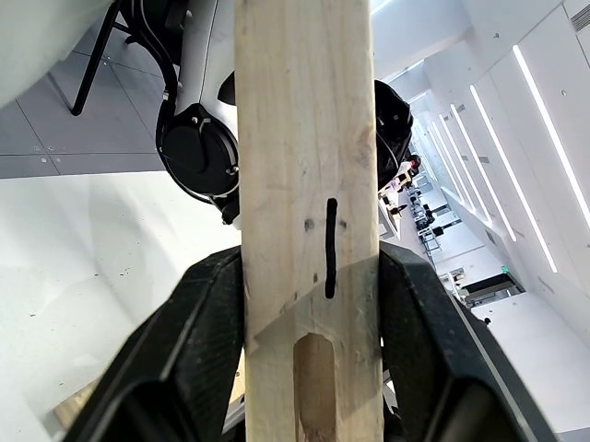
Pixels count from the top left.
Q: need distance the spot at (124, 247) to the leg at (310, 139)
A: 26.8 centimetres
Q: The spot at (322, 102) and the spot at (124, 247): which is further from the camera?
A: the spot at (124, 247)
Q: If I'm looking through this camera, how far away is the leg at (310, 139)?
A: 7.8 centimetres
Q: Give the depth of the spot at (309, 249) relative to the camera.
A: 7.7 centimetres
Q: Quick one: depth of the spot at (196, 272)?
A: 7.1 centimetres
